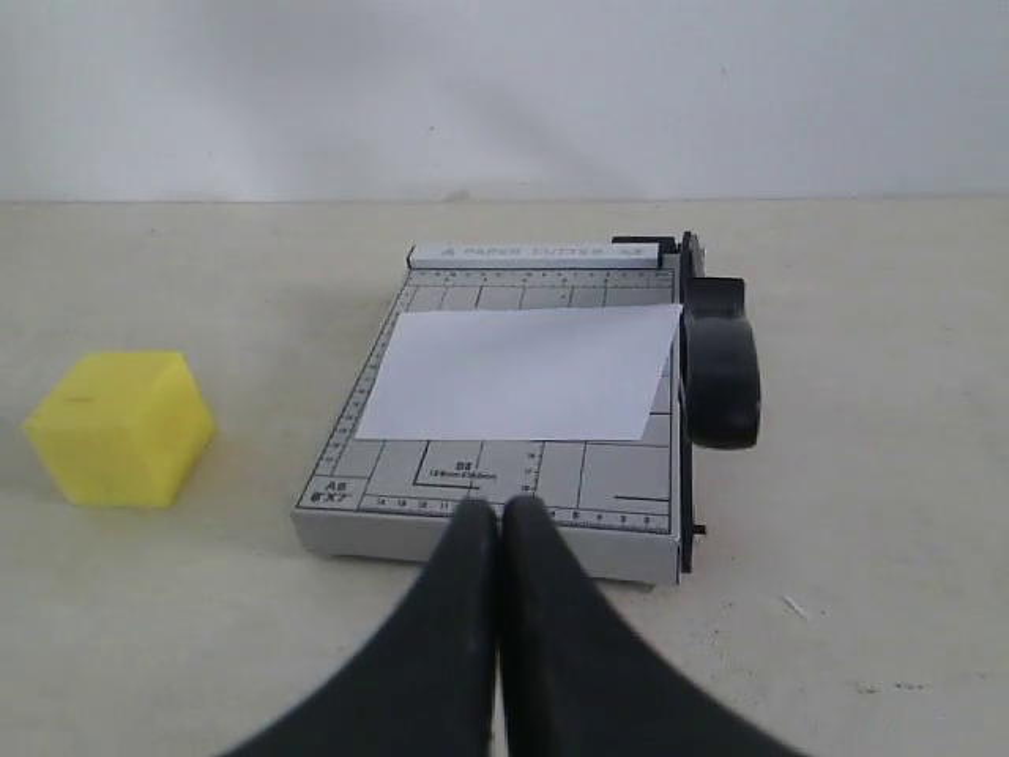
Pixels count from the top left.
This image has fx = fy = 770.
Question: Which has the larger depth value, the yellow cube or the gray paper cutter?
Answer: yellow cube

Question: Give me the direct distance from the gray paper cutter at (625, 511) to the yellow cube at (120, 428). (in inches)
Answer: 10.1

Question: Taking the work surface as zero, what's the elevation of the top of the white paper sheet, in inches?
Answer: 1.7

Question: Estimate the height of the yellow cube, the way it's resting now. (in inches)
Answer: 2.5

